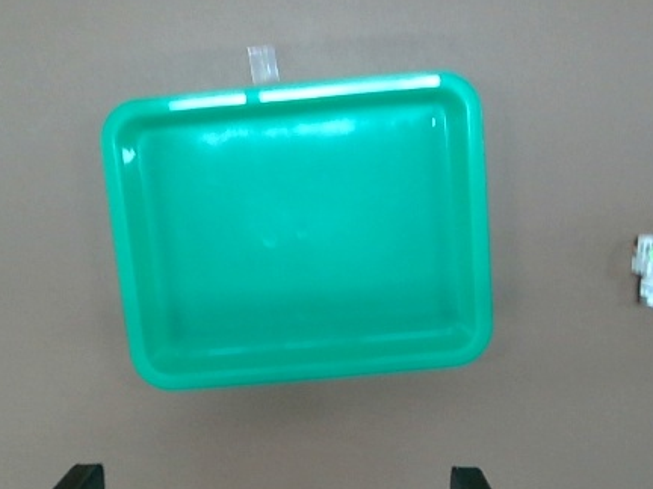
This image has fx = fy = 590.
What distance is the spot at (x=354, y=488) from the camera at (centimeters)? Return JSON.

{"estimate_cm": 58.1}

Camera distance of the green tray located at (x=298, y=228) (centimeters)? Return JSON.

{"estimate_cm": 54.6}

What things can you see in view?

I see a green tray, a clear strip, part of a whitish object and two dark gripper tips.

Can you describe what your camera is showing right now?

An empty green tray sits on a plain brownish-grey surface, with a clear strip at its top edge, a whitish object partly in view at the right, and two dark gripper tips at the bottom.

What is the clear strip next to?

The tray's top edge

Along the viewing direction, how far away is the spot at (x=615, y=118) (centimeters)? Return JSON.

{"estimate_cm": 53.8}

Could you tell me how far apart the green tray located at (x=298, y=228) and the spot at (x=83, y=59) really are (centimeters)? Return JSON.

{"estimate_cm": 24.6}

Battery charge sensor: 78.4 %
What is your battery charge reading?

My battery charge reads 78.4 %.

